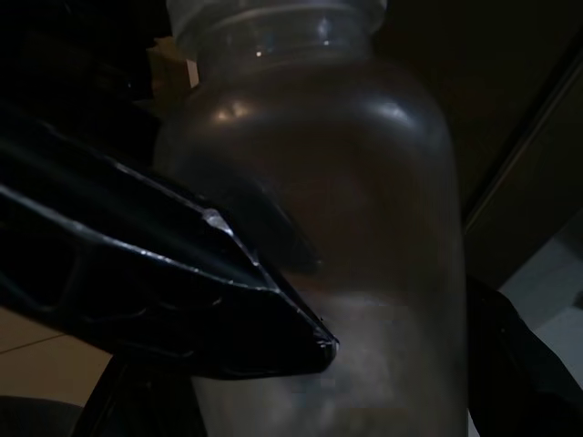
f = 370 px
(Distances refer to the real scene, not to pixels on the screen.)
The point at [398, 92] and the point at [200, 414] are 7 centimeters apart.
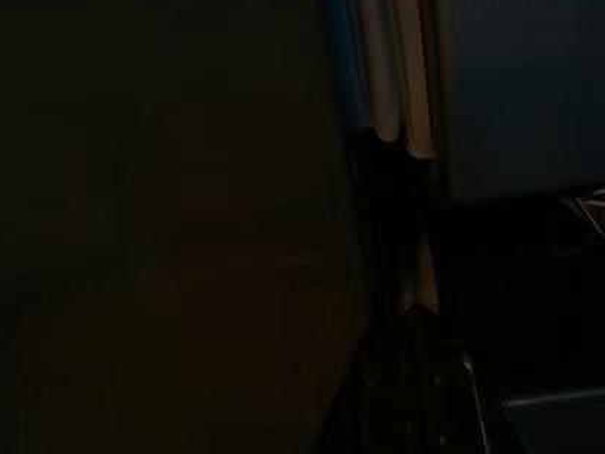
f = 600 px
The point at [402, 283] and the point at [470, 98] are 3 centimeters apart.
